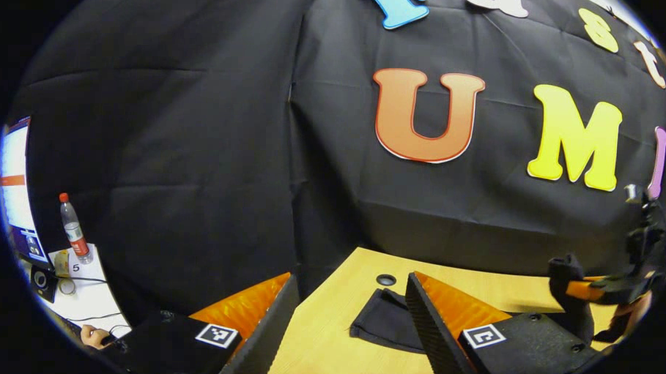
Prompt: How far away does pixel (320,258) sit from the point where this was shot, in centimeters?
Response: 82.9 centimeters

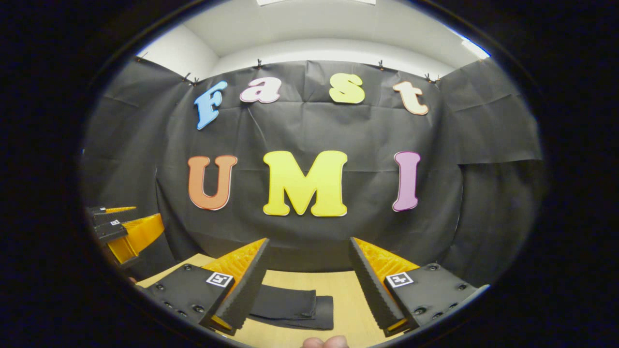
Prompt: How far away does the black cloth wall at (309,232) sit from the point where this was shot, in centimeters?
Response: 64.7 centimeters

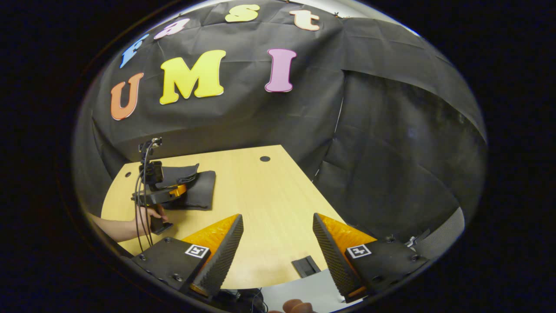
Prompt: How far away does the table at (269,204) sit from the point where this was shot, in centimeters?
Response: 47.3 centimeters

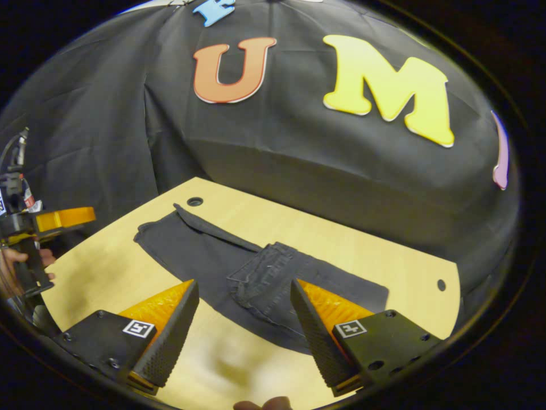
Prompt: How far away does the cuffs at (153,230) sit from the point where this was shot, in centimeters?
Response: 39.7 centimeters

